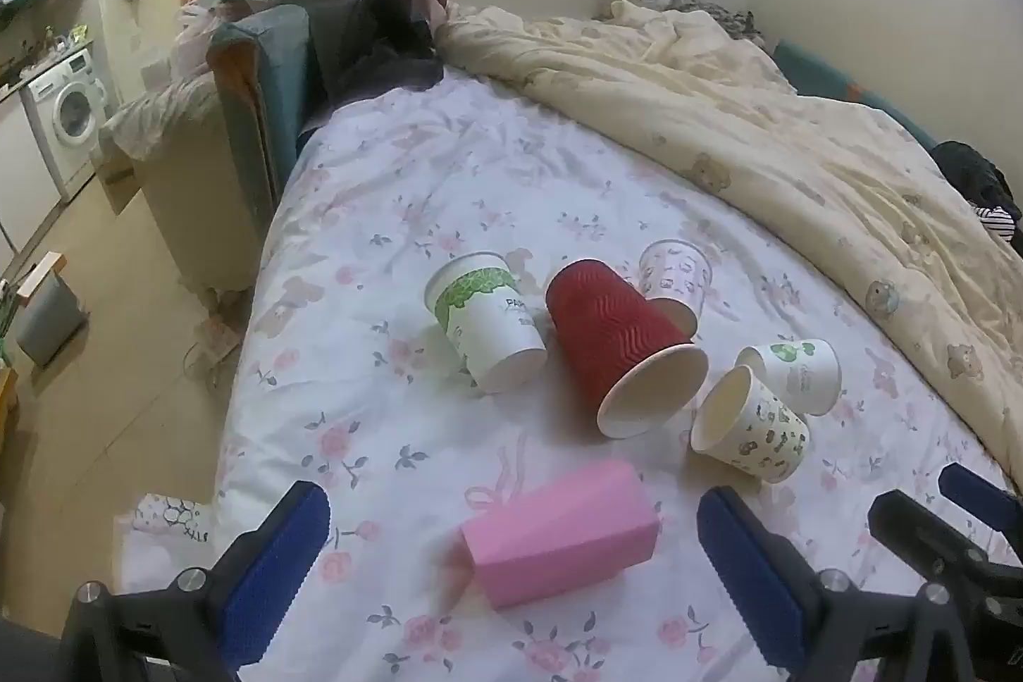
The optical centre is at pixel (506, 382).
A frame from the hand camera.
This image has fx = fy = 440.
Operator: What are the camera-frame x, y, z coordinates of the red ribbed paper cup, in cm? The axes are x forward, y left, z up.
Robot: (24.5, -7.2, -0.4)
